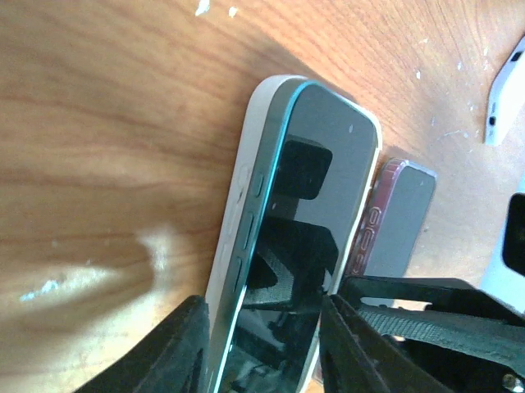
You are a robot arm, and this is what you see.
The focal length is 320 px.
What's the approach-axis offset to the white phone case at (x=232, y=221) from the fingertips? 2.0 cm
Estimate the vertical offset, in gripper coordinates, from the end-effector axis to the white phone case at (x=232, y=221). 2.0 cm up
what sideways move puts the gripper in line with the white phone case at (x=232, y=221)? 1.0 cm left
